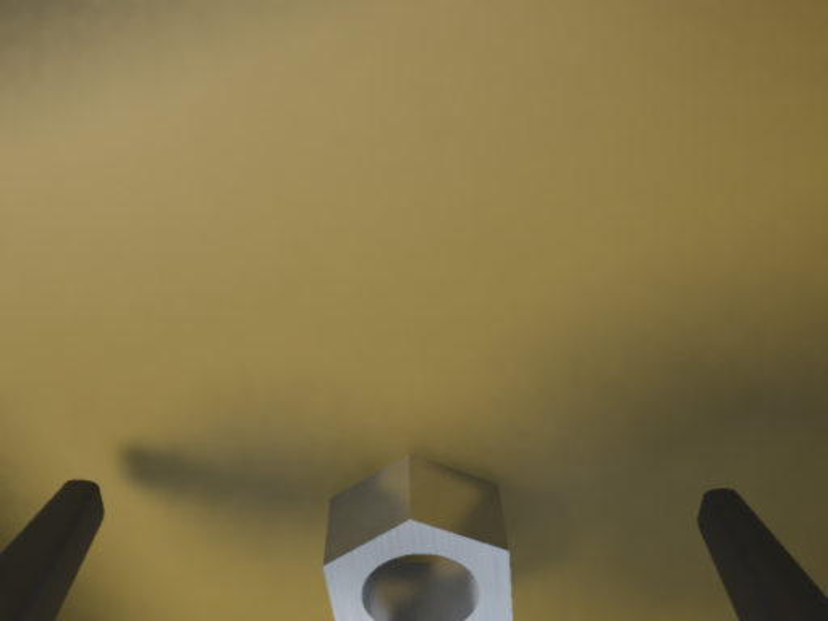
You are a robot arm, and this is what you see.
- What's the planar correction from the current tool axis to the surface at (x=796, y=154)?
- Needs 47 mm right and 47 mm up to point at the surface at (x=796, y=154).
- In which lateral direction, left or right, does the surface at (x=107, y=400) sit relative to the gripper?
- That's left.
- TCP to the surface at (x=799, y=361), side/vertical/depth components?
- Approximately 55 mm right, 18 mm up and 9 mm forward.
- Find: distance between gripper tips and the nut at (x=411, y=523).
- Roughly 5 mm.
